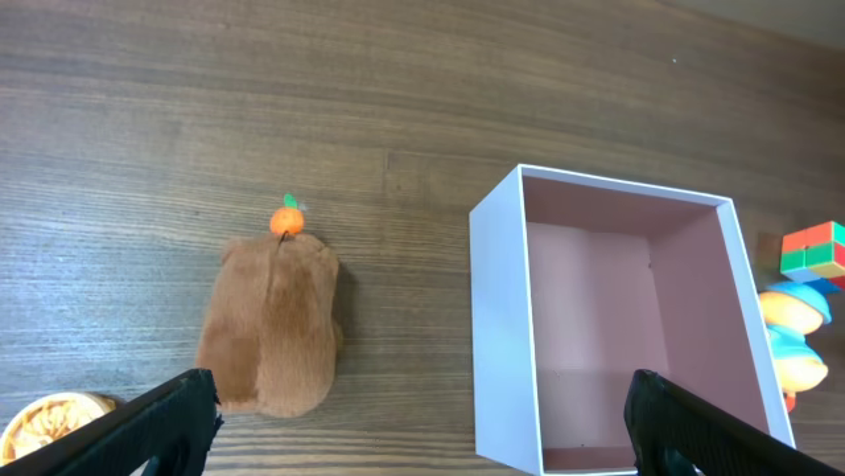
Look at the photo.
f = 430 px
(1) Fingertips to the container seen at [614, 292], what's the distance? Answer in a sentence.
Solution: It's 340 millimeters.
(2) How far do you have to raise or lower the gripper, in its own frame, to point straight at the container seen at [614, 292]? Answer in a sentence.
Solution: Shift 142 millimeters down.
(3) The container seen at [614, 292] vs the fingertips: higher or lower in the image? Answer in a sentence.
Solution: In the image, the container seen at [614, 292] appears higher than the fingertips.
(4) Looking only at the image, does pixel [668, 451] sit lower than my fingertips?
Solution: Yes.
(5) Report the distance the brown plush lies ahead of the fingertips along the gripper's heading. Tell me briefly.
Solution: 104 millimeters ahead.
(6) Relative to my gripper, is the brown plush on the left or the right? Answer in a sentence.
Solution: I'm going with left.
